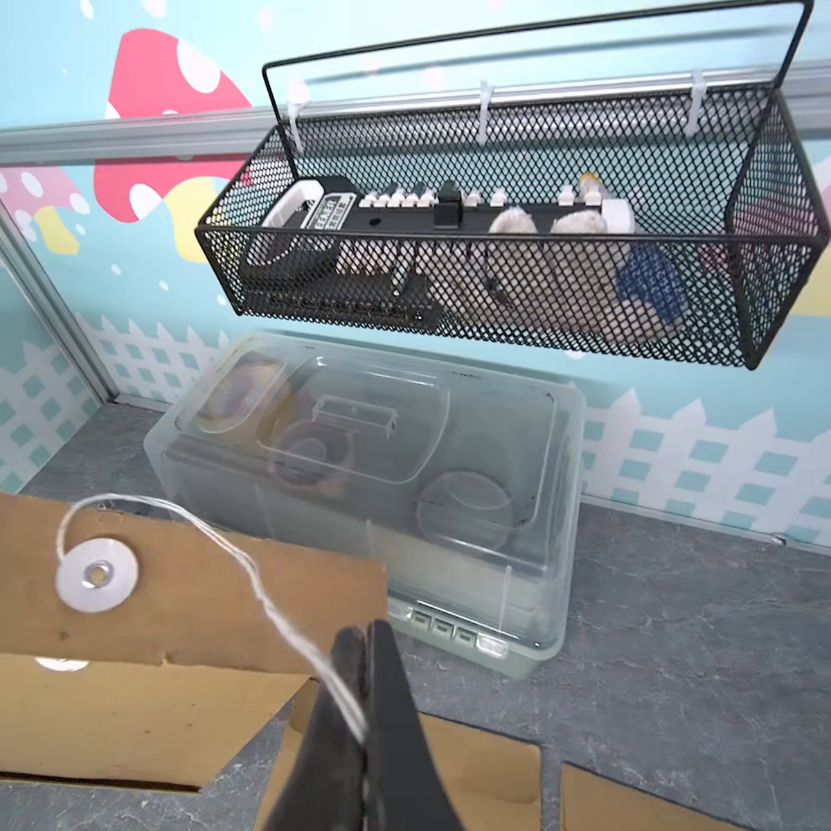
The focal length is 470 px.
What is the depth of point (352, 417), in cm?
45.2
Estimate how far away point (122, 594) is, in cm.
15.7
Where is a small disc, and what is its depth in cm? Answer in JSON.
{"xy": [97, 569], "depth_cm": 15.9}
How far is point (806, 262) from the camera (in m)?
0.217
